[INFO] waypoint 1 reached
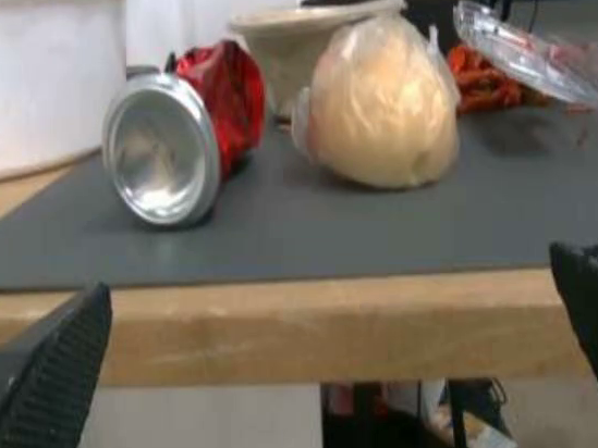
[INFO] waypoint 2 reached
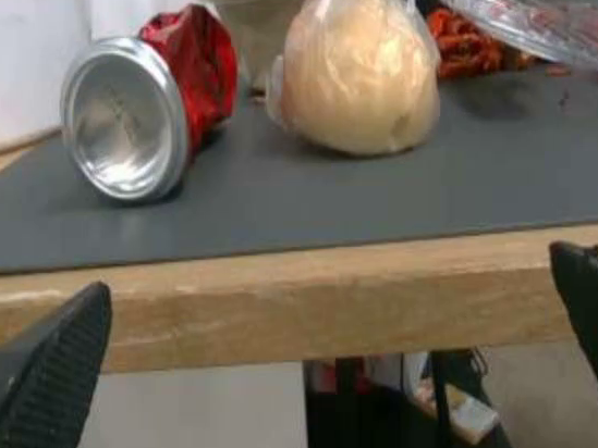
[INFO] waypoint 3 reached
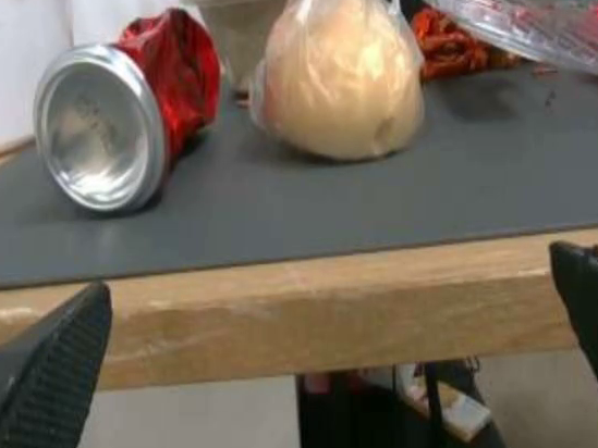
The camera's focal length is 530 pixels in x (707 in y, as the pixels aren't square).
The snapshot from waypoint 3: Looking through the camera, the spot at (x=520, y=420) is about 1.323 m away.
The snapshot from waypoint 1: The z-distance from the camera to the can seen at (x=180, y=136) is 0.231 m.
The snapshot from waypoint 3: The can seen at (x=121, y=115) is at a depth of 0.209 m.
